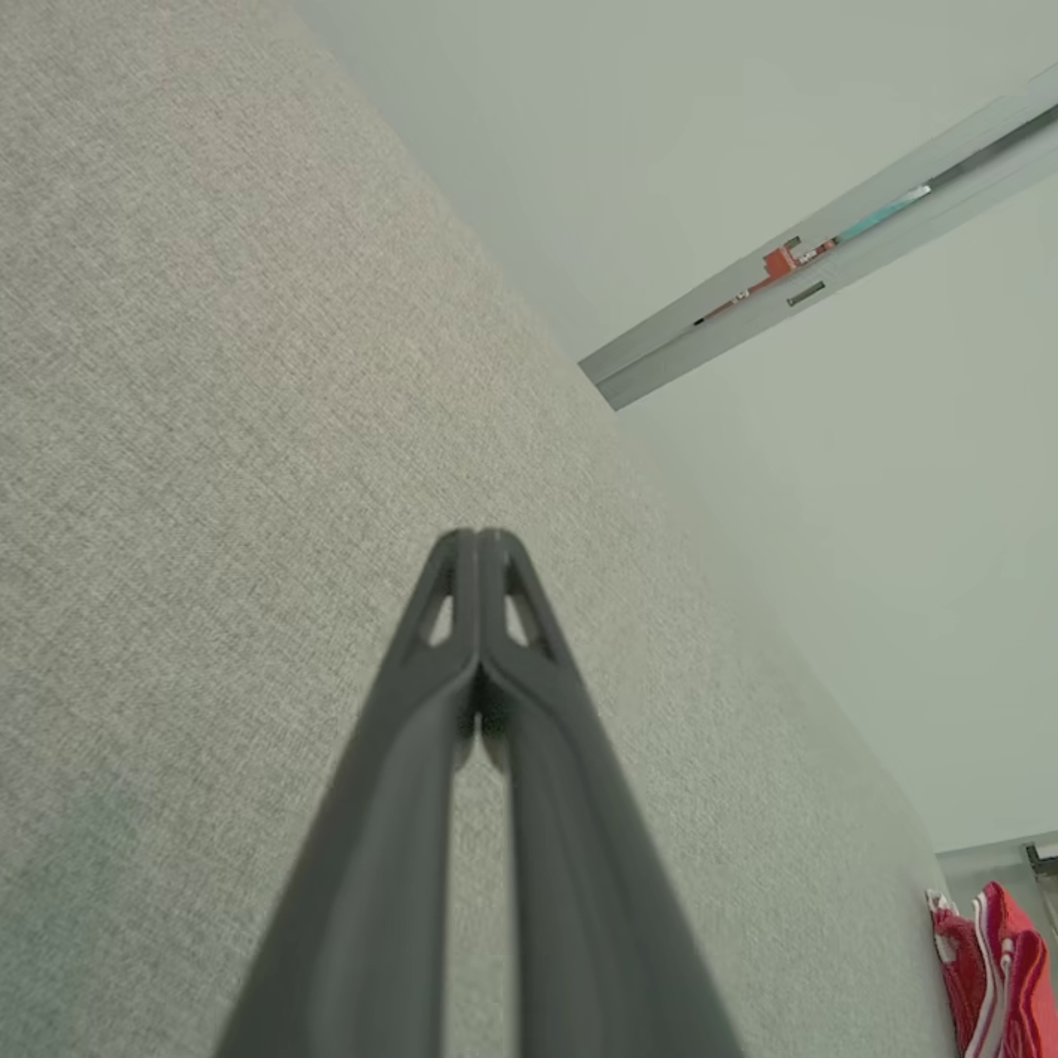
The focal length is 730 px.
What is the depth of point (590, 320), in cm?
75.2
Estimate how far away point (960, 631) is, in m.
0.88
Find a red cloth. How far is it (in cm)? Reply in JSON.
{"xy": [996, 957], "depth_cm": 47.1}
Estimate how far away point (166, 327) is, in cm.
20.5
